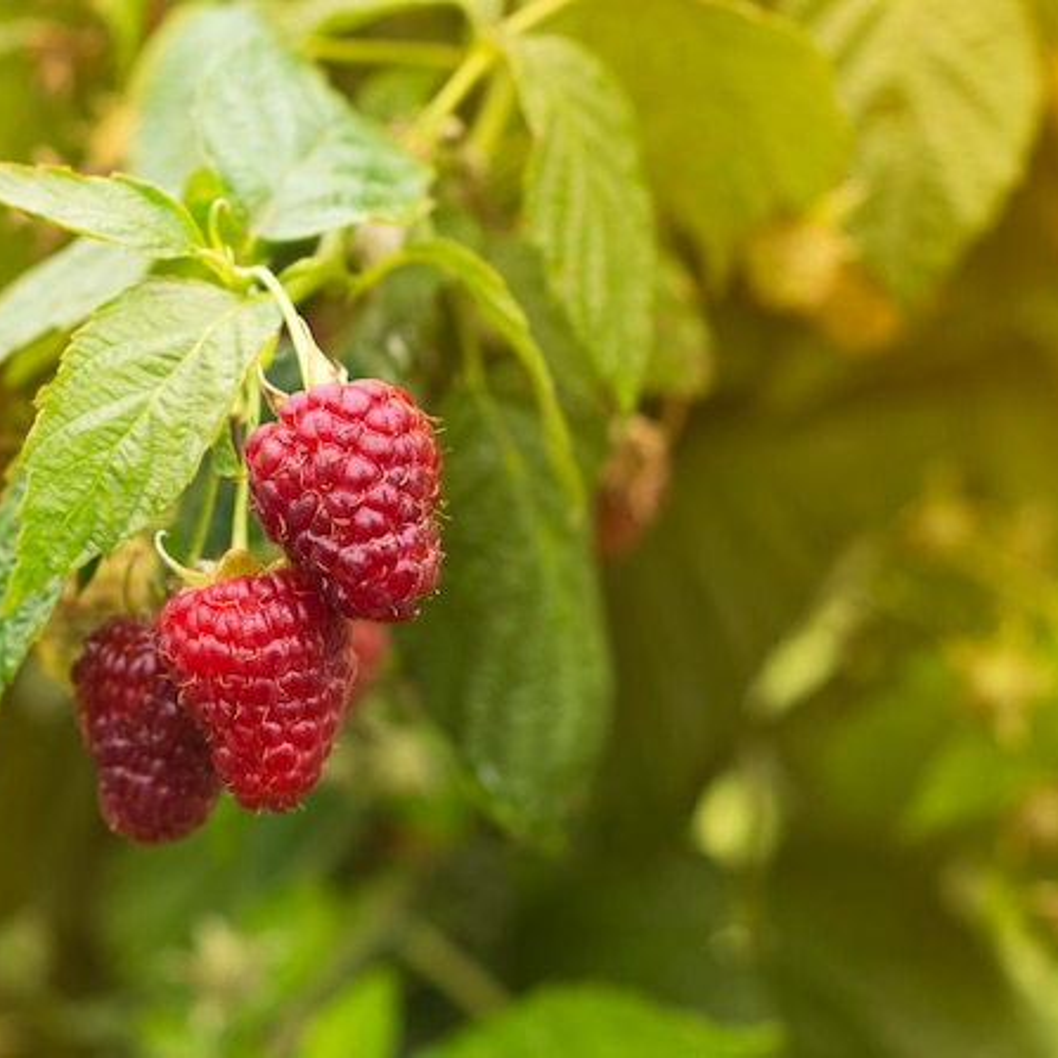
The raspberry cluster seen at x=273, y=626 and the green leaf seen at x=512, y=623: which one is nearer to the camera?
The raspberry cluster
The surface at x=476, y=652 and the surface at x=294, y=727: which one is nearer to the camera?
The surface at x=294, y=727
The surface at x=571, y=235 and the ripe raspberry seen at x=353, y=495: which one is nearer to the camera?
The ripe raspberry seen at x=353, y=495
What is the true 3D distance from the raspberry cluster seen at x=273, y=626 to the ripe raspberry seen at x=353, y=495?
15mm
How far off is the surface at x=666, y=694 from whoever took this picture?
412mm
